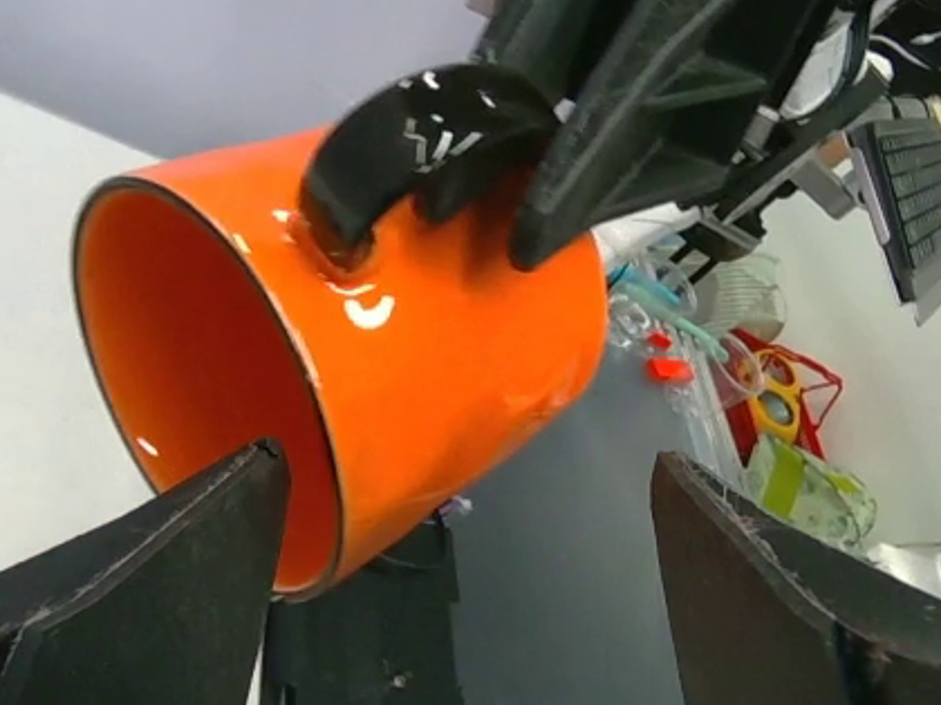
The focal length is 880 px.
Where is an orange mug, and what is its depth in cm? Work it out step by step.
Position in the image: (399, 356)
Endpoints: (232, 148), (455, 492)
Span in pixels = sqrt((455 - 232)^2 + (492 - 148)^2) = 410 px
True span ≈ 7.3 cm
Distance from the camera = focal length * true span / span in pixels = 880 * 7.3 / 410 = 15.7 cm
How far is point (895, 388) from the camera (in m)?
2.325
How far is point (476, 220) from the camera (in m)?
0.156
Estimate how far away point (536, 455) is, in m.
0.843
